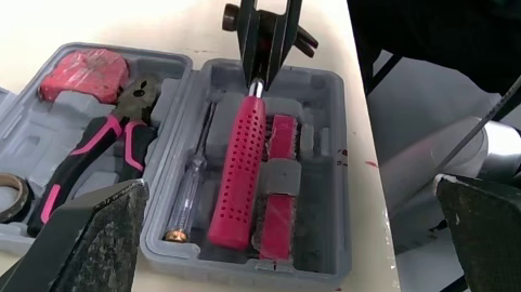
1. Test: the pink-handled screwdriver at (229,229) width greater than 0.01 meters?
yep
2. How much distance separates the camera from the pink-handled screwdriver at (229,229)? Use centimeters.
roughly 22.8 centimeters
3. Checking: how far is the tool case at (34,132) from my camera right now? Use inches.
roughly 11.4 inches
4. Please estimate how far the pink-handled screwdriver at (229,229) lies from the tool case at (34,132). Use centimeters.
roughly 16.1 centimeters
